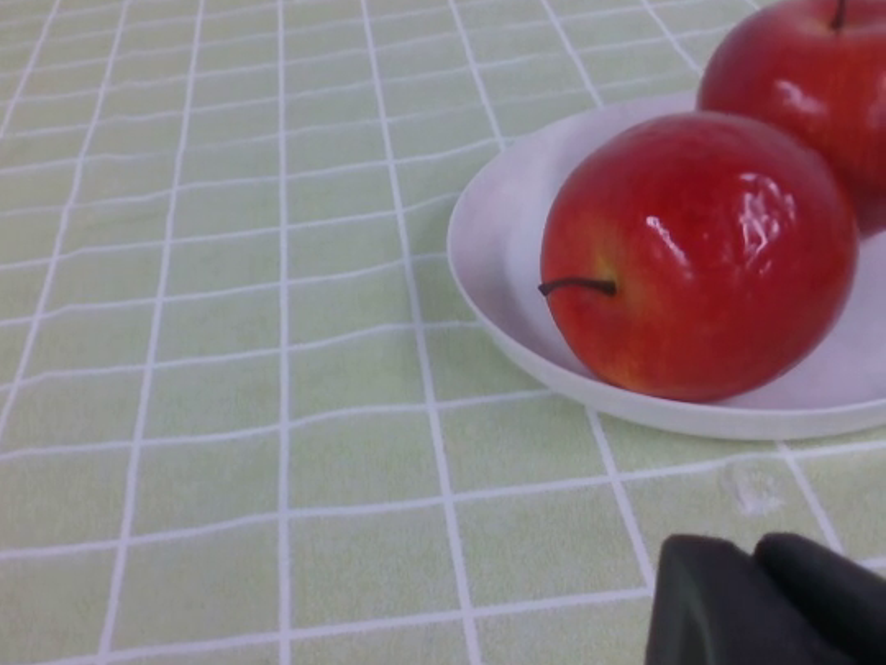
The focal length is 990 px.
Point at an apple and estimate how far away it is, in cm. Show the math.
Location: (701, 238)
Endpoints: (546, 228), (851, 284)
Size in the image = sqrt((851 - 546)**2 + (284 - 228)**2) = 310 px
Real size ~ 8.2 cm
Distance = focal length * real size / size in the image = 990 * 8.2 / 310 = 26.2 cm
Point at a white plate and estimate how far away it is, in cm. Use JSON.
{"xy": [832, 394], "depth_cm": 29.4}
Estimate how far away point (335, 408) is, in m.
0.325
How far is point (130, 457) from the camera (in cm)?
32.1
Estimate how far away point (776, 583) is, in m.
0.097
